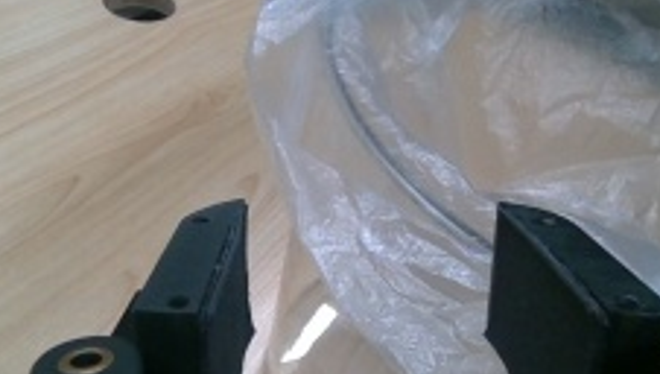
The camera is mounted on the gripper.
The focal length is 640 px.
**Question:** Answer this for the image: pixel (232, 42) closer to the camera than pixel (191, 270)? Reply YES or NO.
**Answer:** NO

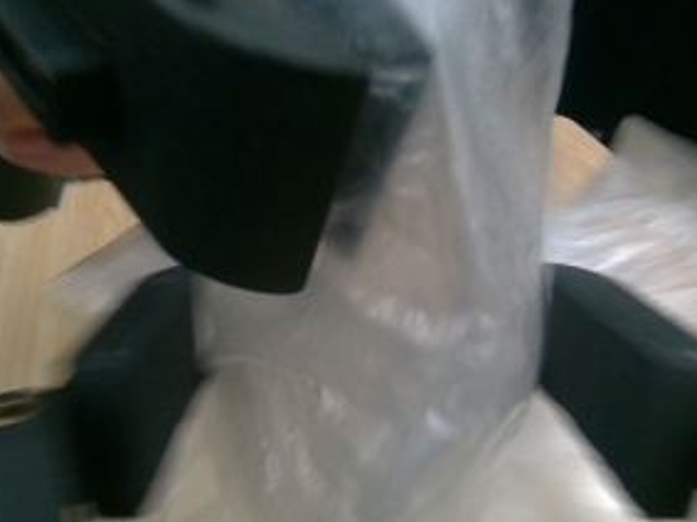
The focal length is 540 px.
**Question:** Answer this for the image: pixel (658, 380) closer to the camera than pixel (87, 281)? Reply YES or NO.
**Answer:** YES

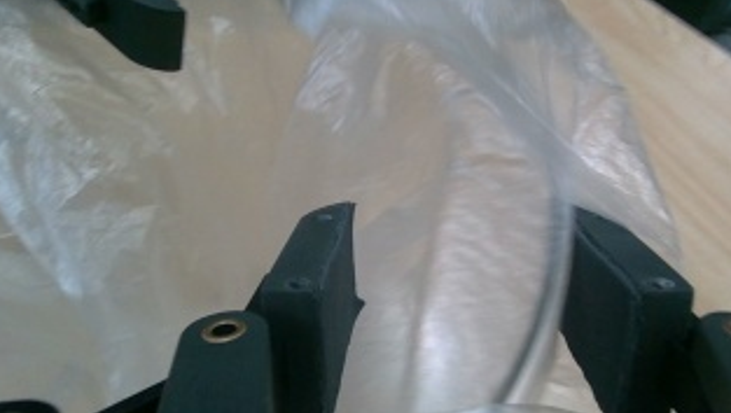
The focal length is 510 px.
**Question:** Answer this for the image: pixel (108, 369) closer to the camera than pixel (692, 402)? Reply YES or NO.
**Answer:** NO

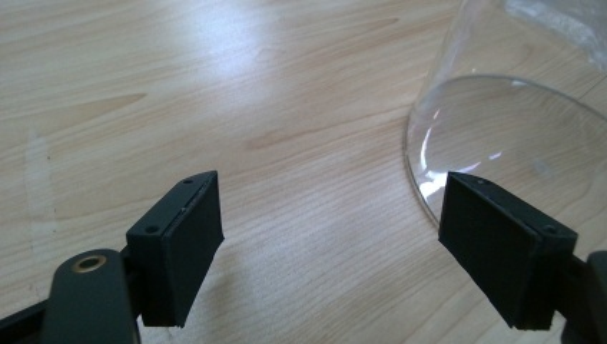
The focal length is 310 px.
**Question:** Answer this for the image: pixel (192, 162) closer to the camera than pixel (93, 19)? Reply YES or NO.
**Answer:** YES

